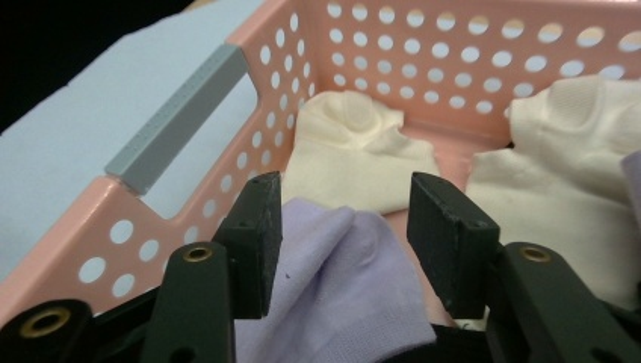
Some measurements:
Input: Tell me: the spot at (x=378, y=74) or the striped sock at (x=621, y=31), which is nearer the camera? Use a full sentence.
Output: This image doesn't seem to have a striped sock in it.
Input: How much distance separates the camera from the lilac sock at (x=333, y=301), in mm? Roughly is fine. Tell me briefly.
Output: Maybe 130 millimeters.
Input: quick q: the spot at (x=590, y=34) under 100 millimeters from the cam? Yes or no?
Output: No
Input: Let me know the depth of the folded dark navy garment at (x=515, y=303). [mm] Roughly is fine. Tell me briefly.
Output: I can't see the folded dark navy garment here.
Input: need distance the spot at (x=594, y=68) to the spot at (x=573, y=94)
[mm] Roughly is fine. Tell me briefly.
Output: 15 millimeters
